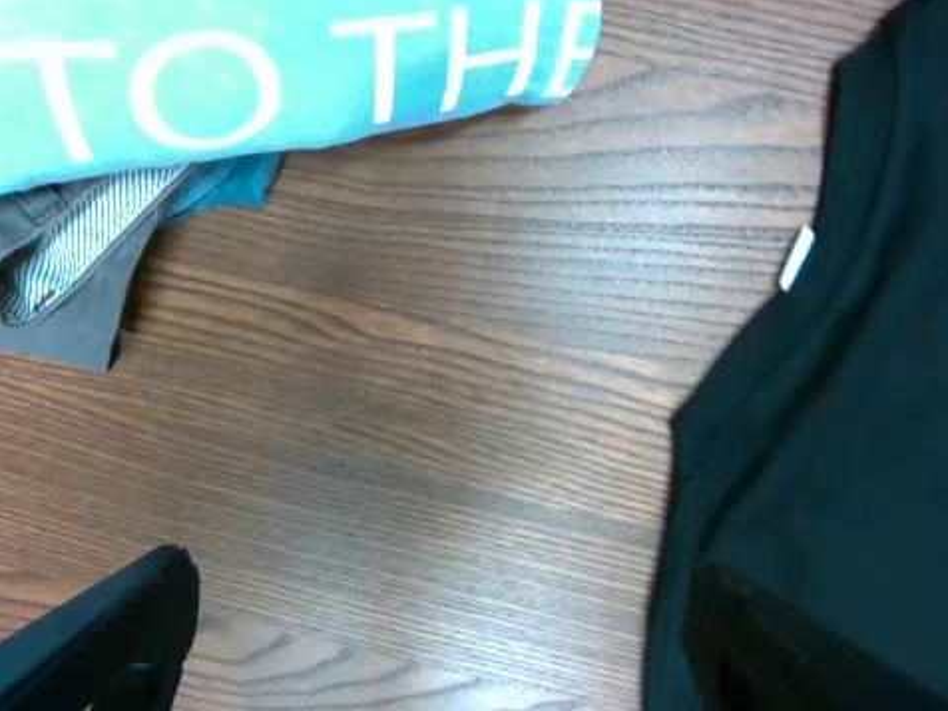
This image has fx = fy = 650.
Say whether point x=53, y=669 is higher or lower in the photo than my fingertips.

lower

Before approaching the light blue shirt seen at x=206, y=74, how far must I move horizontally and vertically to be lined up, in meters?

left: 0.064 / up: 0.064

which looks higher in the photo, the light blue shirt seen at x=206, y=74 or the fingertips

the light blue shirt seen at x=206, y=74

